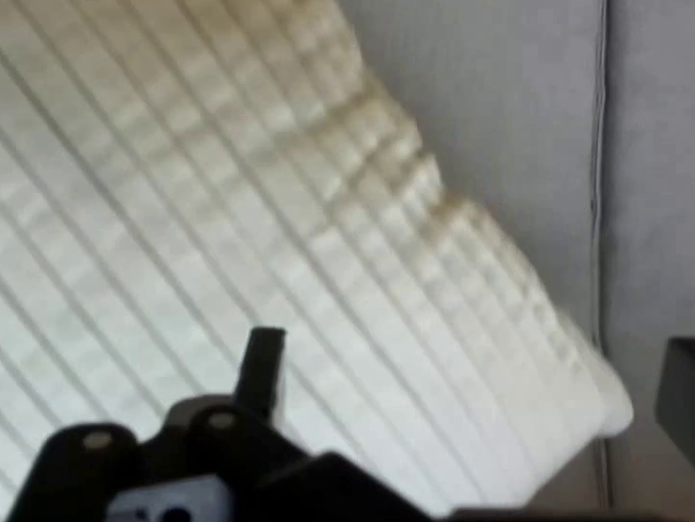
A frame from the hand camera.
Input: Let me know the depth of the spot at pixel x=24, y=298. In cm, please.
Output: Roughly 23.1 centimeters
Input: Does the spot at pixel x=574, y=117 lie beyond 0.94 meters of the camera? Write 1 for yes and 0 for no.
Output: 0
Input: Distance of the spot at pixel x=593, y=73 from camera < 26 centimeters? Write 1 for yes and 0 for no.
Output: 0
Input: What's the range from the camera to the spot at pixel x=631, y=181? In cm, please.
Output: Roughly 40.8 centimeters
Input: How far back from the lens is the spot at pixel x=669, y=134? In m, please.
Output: Roughly 0.413 meters
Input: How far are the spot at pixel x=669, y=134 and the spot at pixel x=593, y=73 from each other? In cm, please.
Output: Roughly 5.8 centimeters
